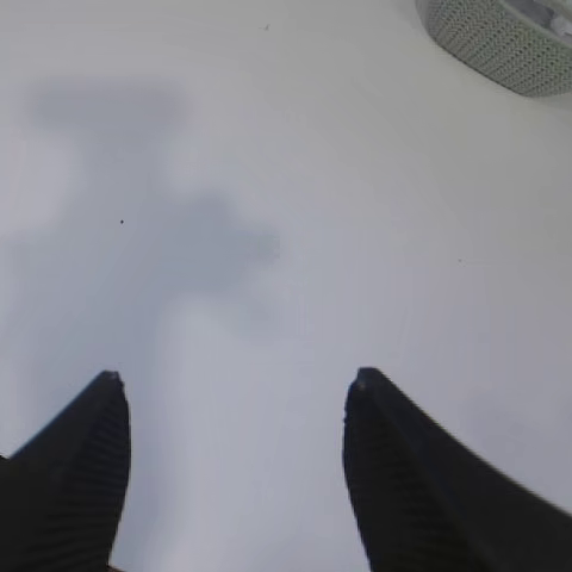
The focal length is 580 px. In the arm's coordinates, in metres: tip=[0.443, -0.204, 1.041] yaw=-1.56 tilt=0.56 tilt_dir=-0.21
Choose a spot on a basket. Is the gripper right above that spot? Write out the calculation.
Basket: at (489, 35)
Spot straight below the gripper: (174, 351)
Offset right in the picture ≈ 0.213 m
Offset up in the picture ≈ 0.212 m
Picture right, in the arm's axes = (cos(yaw), sin(yaw)) = (cos(-1.56), sin(-1.56)) = (0.011, -1.000)
Picture up, in the arm's axes = (-sin(yaw), cos(yaw)) = (1.000, 0.011)
Move = offset right × picture right + offset up × picture up = 0.213 × (0.011, -1.000) + 0.212 × (1.000, 0.011) = (0.214, -0.211) m
Target = tip + move = (0.443, -0.204) + (0.214, -0.211) = (0.657, -0.415) m
Length of the move = √(0.214² + (-0.211)²) = 0.301 m
Lined up (within 0.02 m)? 0.301 ≥ 0.02, so no
